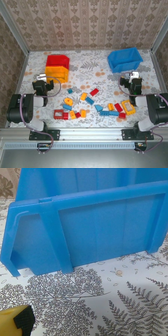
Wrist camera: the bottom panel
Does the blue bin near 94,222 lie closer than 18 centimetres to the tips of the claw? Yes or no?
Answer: yes
